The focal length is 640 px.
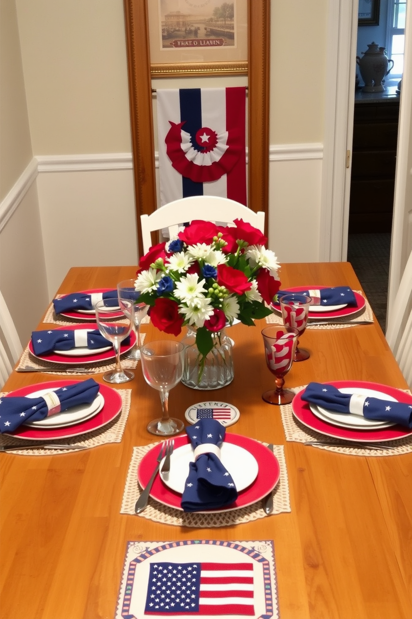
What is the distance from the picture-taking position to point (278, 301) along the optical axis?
69.6 inches

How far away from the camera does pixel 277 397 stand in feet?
4.45

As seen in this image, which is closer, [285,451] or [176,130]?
[285,451]

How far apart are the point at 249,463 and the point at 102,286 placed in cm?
105

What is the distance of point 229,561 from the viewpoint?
0.90 metres

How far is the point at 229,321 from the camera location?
1.29 meters

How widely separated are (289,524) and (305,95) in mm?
2547

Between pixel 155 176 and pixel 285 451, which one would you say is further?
pixel 155 176

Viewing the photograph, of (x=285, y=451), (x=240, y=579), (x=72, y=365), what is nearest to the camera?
(x=240, y=579)

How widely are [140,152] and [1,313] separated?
63.4 inches

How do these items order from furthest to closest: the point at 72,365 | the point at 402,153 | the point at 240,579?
the point at 402,153
the point at 72,365
the point at 240,579

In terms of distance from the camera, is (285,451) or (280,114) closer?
(285,451)

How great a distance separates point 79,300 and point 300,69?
186 centimetres

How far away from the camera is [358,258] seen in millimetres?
4613

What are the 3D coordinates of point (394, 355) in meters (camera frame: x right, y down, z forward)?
(0.54, 0.13, 1.84)

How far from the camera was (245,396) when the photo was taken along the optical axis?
4.51 feet

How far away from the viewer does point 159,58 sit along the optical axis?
9.93 ft

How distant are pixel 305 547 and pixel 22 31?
2798 millimetres

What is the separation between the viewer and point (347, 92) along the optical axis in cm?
311

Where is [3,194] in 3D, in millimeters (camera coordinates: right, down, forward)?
(-849, -479, 2688)

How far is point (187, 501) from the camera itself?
984 millimetres

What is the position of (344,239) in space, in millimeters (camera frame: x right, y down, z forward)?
(728, -366, 3377)

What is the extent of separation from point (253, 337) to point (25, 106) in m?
2.00
